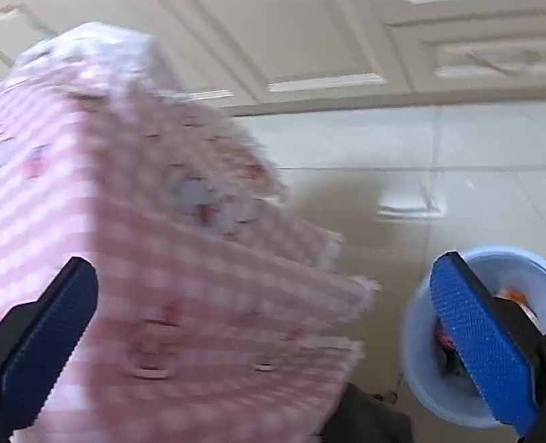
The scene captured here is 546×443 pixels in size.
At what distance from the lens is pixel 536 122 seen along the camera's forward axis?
770mm

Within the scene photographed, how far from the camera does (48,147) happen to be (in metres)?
0.27

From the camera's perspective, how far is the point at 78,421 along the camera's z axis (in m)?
0.17

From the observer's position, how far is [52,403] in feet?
0.58

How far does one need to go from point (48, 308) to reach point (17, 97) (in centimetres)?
36.7

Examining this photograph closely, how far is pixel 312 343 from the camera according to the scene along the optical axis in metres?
0.40

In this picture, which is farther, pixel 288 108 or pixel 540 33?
pixel 288 108

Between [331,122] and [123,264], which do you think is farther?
[331,122]

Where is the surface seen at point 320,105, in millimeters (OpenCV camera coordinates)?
(122, -294, 1029)

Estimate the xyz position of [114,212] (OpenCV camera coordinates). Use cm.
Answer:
(-9.3, -0.3, 23.4)

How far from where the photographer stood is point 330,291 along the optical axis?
38.3 centimetres

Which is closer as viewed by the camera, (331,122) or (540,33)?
(540,33)

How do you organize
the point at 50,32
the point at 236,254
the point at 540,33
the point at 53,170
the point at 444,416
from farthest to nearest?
the point at 50,32 → the point at 540,33 → the point at 444,416 → the point at 236,254 → the point at 53,170

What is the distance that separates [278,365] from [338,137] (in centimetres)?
76.0

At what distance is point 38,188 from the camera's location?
10.08 inches

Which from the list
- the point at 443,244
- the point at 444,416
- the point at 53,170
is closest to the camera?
the point at 53,170

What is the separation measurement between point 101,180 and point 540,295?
0.62 m

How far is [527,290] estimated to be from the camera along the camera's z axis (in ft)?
1.96

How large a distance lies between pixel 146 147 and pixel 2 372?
256mm

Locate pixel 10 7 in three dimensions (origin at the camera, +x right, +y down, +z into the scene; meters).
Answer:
(-0.705, -0.534, 0.834)

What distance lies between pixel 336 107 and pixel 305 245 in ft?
2.12

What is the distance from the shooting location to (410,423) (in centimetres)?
34.9

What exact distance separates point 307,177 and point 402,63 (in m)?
0.38
